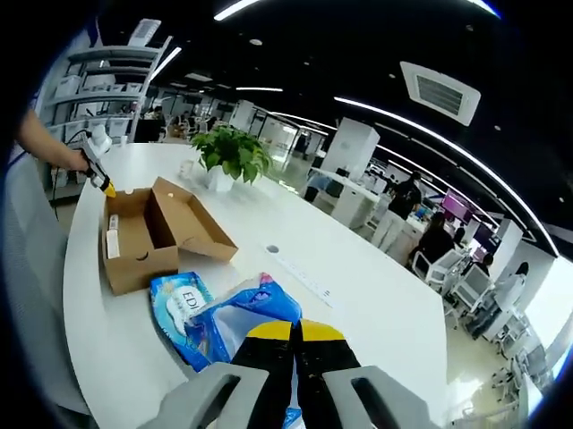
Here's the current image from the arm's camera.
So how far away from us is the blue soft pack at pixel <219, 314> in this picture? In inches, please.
4.3 inches

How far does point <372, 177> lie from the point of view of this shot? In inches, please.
209.8 inches

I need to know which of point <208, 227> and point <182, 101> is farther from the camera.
Point <182, 101>

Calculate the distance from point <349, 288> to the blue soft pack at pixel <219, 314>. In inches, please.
19.8 inches

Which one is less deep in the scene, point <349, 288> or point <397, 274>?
Point <349, 288>

